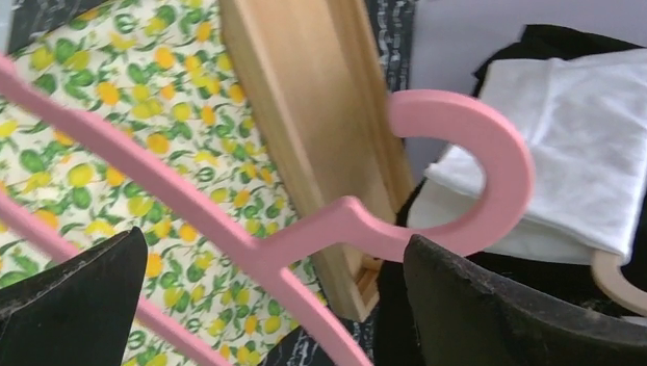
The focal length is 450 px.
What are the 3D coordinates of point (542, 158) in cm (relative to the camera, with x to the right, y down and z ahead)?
(22.2, -2.5, 48.1)

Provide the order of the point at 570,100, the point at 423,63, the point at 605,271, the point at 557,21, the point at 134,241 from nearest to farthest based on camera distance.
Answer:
the point at 134,241 → the point at 605,271 → the point at 570,100 → the point at 557,21 → the point at 423,63

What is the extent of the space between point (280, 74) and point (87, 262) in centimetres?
50.6

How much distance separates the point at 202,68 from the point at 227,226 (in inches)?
13.28

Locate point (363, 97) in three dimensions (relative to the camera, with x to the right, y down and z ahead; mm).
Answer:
(61, -135, 720)

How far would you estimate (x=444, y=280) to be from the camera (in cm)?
11.4

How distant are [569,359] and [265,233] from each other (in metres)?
0.509

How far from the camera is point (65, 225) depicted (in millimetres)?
370

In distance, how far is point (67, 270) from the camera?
99 millimetres

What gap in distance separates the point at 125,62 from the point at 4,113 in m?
0.121

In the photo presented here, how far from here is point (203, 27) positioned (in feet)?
1.534

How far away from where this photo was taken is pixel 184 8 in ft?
1.429

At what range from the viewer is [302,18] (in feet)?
2.012

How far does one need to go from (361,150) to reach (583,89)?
0.313 metres

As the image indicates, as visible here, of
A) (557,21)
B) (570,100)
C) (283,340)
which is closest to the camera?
(570,100)

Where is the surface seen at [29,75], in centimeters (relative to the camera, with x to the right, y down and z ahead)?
(-23.6, -8.7, 33.8)

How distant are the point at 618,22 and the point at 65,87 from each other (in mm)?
788

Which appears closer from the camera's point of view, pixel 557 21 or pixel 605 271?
pixel 605 271

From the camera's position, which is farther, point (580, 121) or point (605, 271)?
point (580, 121)

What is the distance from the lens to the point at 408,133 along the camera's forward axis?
0.159 meters

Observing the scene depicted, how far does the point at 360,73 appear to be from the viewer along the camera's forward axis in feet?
2.292

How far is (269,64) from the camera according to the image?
50.0 centimetres

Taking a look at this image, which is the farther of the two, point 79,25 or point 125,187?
point 125,187
